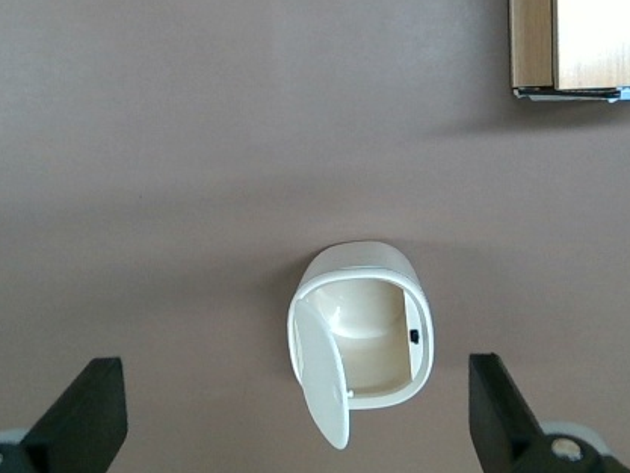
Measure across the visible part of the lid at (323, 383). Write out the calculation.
Real size ≈ 10.9 cm
Edge pixels: (314, 308), (331, 443)
Size in the image = sqrt((331 - 314)^2 + (443 - 308)^2) = 136 px
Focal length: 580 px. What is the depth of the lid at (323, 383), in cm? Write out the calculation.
Distance from the camera = focal length * real size / size in the image = 580 * 10.9 / 136 = 46.5 cm
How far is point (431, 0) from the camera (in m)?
0.630
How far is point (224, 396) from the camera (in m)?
0.688
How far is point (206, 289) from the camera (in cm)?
67.5
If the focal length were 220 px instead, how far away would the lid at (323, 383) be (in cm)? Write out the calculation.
Distance from the camera = focal length * real size / size in the image = 220 * 10.9 / 136 = 17.6 cm
